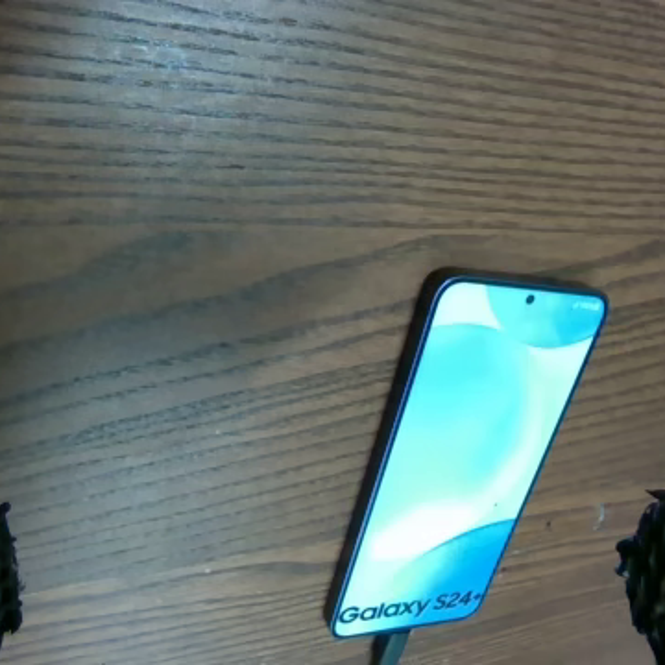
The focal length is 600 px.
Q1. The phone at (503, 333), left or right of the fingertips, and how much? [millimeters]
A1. 67 mm to the right

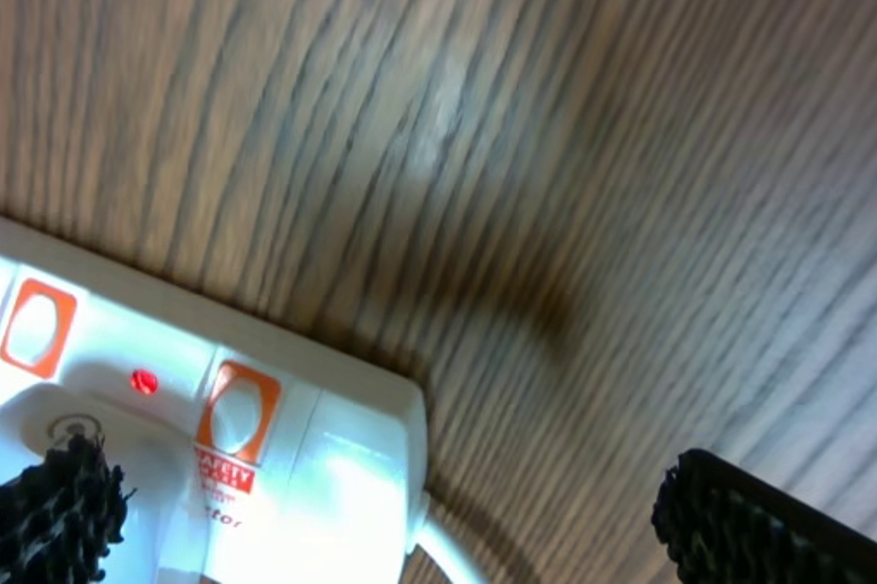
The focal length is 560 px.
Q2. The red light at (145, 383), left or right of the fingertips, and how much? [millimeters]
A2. 61 mm to the left

